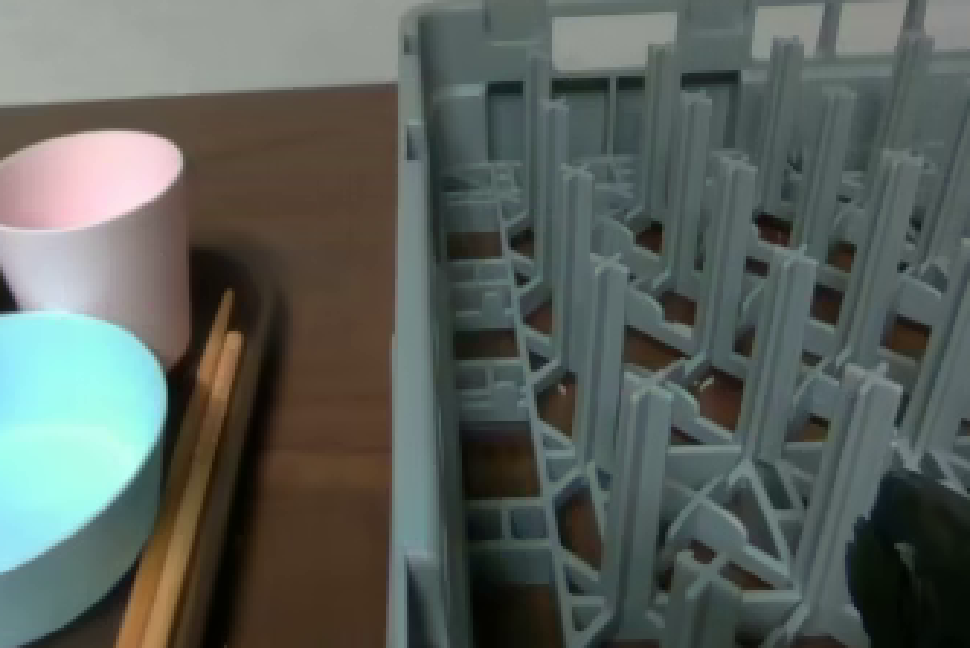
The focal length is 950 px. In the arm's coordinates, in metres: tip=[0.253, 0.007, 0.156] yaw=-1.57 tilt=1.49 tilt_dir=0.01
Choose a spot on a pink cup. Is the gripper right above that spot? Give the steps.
Pink cup: at (47, 204)
Going straight down, the gripper lands: below the picture
Gap right in the picture: about -0.140 m
Gap up in the picture: about 0.257 m
Picture right, in the arm's axes = (cos(yaw), sin(yaw)) = (cos(-1.57), sin(-1.57)) = (0.001, -1.000)
Picture up, in the arm's axes = (-sin(yaw), cos(yaw)) = (1.000, 0.001)
Move = gap right * picture right + gap up * picture up = -0.140 * (0.001, -1.000) + 0.257 * (1.000, 0.001) = (0.257, 0.140) m
Target = tip + move = (0.253, 0.007) + (0.257, 0.140) = (0.510, 0.147) m
Length of the move = sqrt(0.257^2 + 0.140^2) = 0.293 m
Lined up (within 0.02 m)? 0.293 >= 0.02, so no
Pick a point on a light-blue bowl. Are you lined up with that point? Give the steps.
Light-blue bowl: at (1, 414)
Going straight down, the gripper lands: below the picture
Gap right in the picture: about -0.148 m
Gap up in the picture: about 0.191 m
Picture right, in the arm's axes = (cos(yaw), sin(yaw)) = (cos(-1.57), sin(-1.57)) = (0.001, -1.000)
Picture up, in the arm's axes = (-sin(yaw), cos(yaw)) = (1.000, 0.001)
Move = gap right * picture right + gap up * picture up = -0.148 * (0.001, -1.000) + 0.191 * (1.000, 0.001) = (0.191, 0.148) m
Target = tip + move = (0.253, 0.007) + (0.191, 0.148) = (0.444, 0.155) m
Length of the move = sqrt(0.191^2 + 0.148^2) = 0.242 m
Lined up (within 0.02 m)? 0.242 >= 0.02, so no
